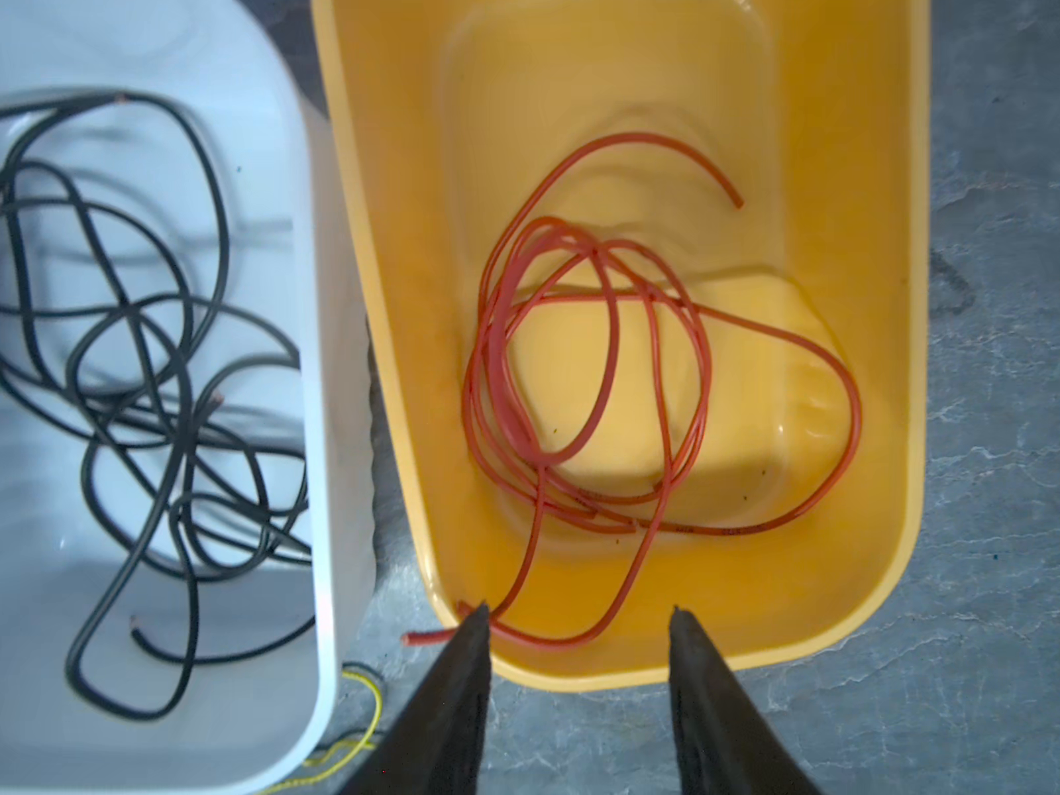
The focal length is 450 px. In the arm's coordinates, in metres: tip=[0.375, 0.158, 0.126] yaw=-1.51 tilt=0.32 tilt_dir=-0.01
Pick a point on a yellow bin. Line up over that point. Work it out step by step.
Yellow bin: pixel (472, 89)
Going straight down, the gripper lands at: (567, 464)
Error right in the picture ≈ -0.037 m
Error up in the picture ≈ 0.145 m
Picture right, in the arm's axes = (cos(yaw), sin(yaw)) = (cos(-1.51), sin(-1.51)) = (0.061, -0.998)
Picture up, in the arm's axes = (-sin(yaw), cos(yaw)) = (0.998, 0.061)
Move = error right * picture right + error up * picture up = -0.037 * (0.061, -0.998) + 0.145 * (0.998, 0.061) = (0.142, 0.046) m
New position = tip + move = (0.375, 0.158) + (0.142, 0.046) = (0.517, 0.204) m
Distance to move = sqrt(0.142^2 + 0.046^2) = 0.149 m
Lined up before moving (within 0.02 m)? 0.149 >= 0.02, so no
